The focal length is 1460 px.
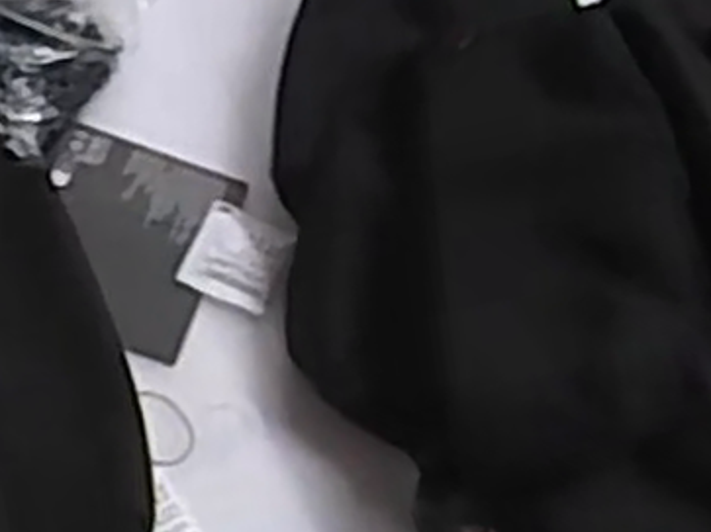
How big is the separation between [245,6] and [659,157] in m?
0.755

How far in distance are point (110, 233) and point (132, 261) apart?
0.017 metres

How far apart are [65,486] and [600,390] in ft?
0.666

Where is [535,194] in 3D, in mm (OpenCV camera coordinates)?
(69, -28, 569)

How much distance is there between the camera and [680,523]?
55.0 centimetres

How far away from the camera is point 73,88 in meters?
0.653

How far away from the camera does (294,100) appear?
655 millimetres

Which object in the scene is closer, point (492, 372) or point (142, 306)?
point (492, 372)

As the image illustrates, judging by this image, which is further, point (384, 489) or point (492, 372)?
point (384, 489)

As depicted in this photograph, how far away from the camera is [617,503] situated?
544 millimetres

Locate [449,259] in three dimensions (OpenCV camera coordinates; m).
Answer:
(0.036, -0.003, 0.563)

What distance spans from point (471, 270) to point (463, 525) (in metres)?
0.096

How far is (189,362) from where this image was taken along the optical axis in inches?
24.43

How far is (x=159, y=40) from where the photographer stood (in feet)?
4.130

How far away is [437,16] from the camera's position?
62.9 cm

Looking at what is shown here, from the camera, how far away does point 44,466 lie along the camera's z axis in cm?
55.6

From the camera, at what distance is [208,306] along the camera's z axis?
63.6 cm

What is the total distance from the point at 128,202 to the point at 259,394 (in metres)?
0.108

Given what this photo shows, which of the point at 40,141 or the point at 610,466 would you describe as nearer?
the point at 610,466

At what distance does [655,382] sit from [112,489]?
20.4 cm

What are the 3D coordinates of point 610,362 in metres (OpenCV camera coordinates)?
(0.090, 0.035, 0.529)
